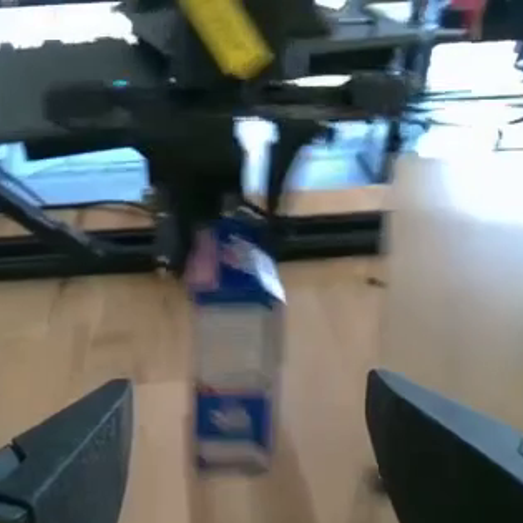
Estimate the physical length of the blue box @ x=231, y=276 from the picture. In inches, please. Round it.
I'd say 6 inches.
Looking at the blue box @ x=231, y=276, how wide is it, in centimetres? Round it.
Looks like 4 centimetres.
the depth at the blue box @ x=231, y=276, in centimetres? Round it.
I'd estimate 26 centimetres.
